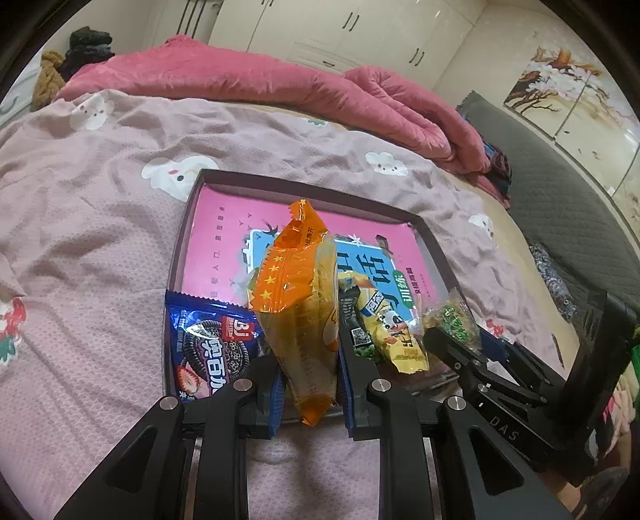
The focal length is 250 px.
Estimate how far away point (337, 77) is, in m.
0.548
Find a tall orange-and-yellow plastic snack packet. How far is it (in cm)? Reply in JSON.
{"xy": [294, 293], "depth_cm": 6.7}
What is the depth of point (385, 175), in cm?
39.7
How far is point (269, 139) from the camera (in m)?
0.332
